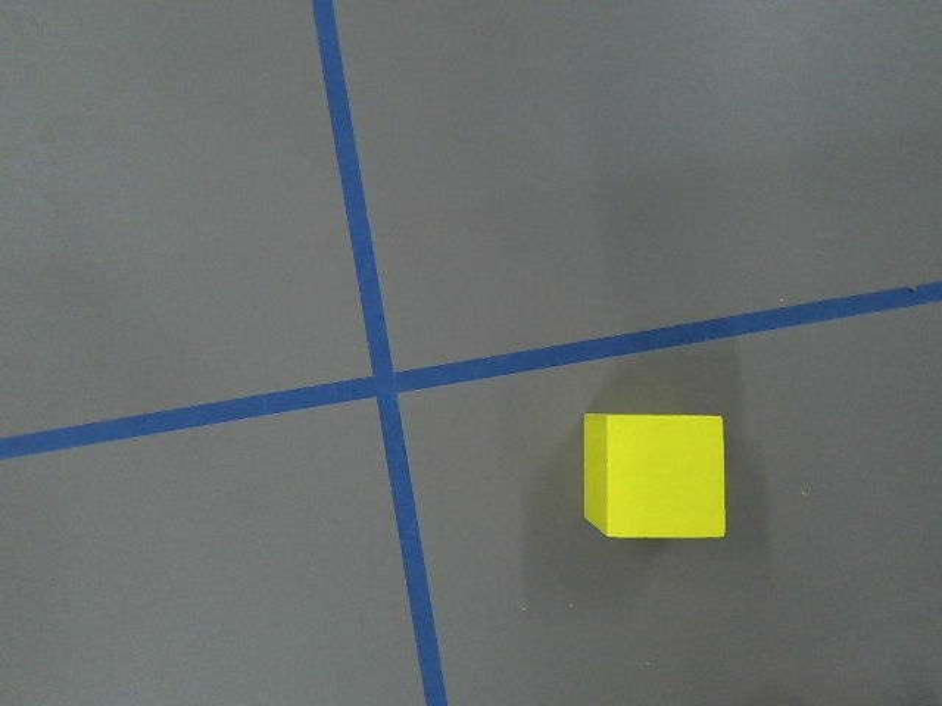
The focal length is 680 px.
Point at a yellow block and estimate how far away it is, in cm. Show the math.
Pixel: (655, 477)
Endpoints: (585, 475), (723, 475)
Size in the image = 723 − 585 = 138 px
True size ≈ 6.0 cm
Distance = focal length × true size / size in the image = 680 × 6.0 / 138 = 29.6 cm
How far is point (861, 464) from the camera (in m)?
0.338
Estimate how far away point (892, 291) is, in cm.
34.1
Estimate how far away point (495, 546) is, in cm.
32.9
